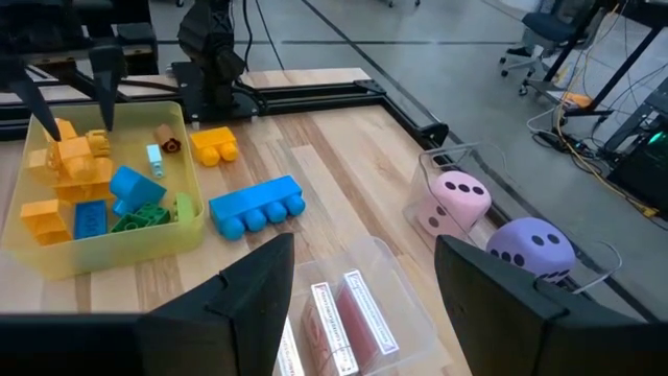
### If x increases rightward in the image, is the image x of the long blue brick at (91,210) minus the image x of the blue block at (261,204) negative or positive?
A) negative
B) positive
A) negative

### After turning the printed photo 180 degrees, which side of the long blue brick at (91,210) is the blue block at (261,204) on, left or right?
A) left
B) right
A) left

